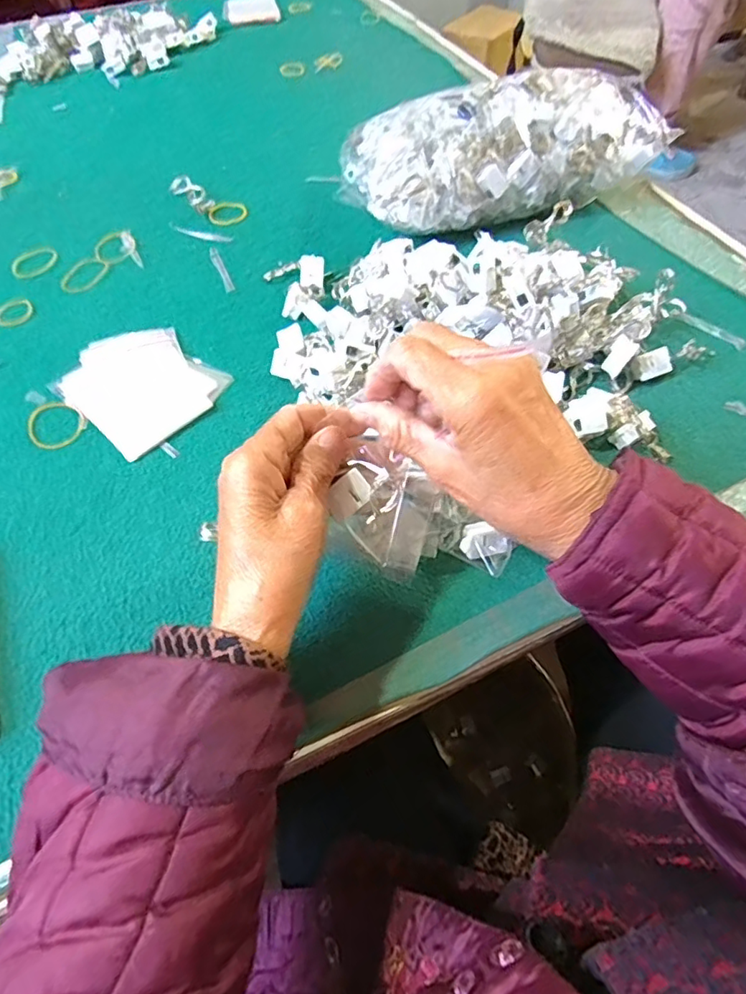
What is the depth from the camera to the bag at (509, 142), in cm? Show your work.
Opposite edges: (343, 184), (664, 118)
Real size across the view ≈ 31.2 cm
Size in pixels = √((664 − 343)² + (184 − 118)²) = 328 px
Focal length ≈ 560 px
Depth = focal length × real size / size in pixels = 560 × 31.2 / 328 = 53.3 cm
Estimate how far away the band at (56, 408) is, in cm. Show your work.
Opposite edges: (26, 425), (87, 425)
Real size across the view ≈ 4.6 cm
Size in pixels = 87 − 26 = 61 px
Depth = focal length × real size / size in pixels = 560 × 4.6 / 61 = 42.2 cm
